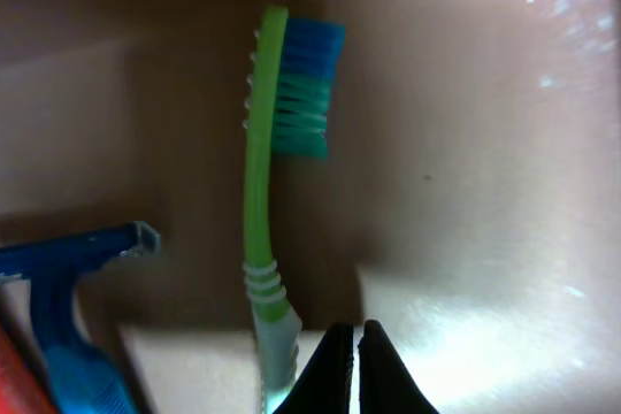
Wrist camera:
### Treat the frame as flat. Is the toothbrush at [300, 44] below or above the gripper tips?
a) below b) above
b

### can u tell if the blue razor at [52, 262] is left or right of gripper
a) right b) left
b

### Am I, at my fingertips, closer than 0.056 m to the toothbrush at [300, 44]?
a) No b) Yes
a

